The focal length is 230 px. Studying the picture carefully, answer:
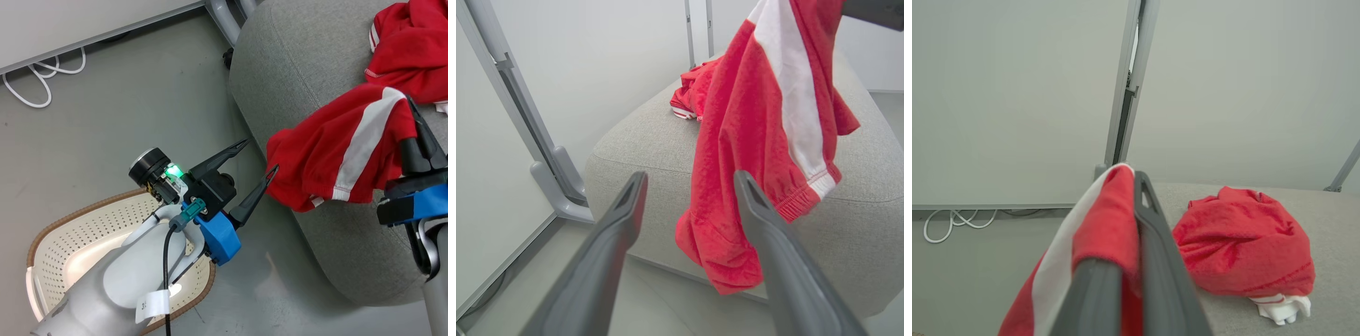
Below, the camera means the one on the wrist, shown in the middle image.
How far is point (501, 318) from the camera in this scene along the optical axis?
53.5 centimetres

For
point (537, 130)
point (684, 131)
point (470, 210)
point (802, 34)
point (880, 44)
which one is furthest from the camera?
point (880, 44)

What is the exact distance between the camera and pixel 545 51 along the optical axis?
593 mm

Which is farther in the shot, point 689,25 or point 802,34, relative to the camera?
point 689,25

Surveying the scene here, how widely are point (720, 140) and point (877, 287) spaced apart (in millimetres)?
296

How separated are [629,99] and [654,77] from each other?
22.4cm

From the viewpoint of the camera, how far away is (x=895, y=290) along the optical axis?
267 millimetres

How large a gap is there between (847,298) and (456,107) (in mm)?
742

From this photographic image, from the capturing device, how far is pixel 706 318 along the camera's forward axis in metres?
0.475

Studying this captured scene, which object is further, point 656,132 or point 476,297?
point 476,297

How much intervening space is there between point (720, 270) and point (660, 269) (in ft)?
1.326

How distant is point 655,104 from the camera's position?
1.689ft

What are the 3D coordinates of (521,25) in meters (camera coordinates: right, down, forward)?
(-0.371, -0.333, 0.528)

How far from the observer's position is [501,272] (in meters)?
0.569

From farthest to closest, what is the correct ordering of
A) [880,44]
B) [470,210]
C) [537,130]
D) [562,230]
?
[880,44]
[562,230]
[537,130]
[470,210]

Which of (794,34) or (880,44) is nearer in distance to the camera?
(794,34)

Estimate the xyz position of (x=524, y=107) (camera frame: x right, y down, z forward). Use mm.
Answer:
(-382, -150, 574)

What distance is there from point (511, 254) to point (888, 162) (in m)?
0.792

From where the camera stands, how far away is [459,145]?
0.463 metres

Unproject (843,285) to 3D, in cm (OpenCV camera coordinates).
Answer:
(21.3, 15.5, 27.8)

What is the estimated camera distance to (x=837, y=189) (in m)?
0.257

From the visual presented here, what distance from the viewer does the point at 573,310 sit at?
0.055m

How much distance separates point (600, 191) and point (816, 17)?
39.0cm
